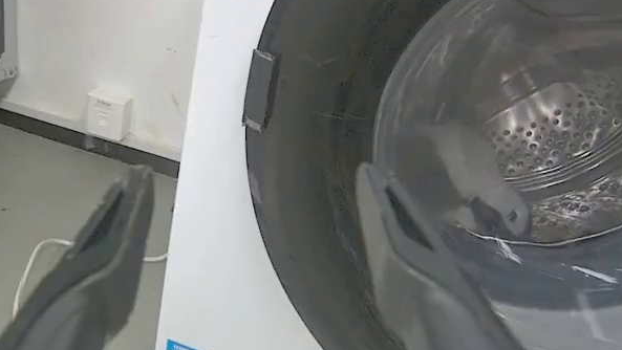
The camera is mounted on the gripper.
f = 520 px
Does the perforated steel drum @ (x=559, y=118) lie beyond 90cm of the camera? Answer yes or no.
no
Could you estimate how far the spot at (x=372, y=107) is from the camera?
41.3cm
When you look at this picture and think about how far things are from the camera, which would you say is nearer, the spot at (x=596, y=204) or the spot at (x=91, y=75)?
the spot at (x=596, y=204)
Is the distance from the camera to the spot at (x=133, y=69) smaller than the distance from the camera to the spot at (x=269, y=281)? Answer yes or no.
no
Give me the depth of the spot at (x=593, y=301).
47.7cm
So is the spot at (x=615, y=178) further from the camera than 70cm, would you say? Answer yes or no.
no
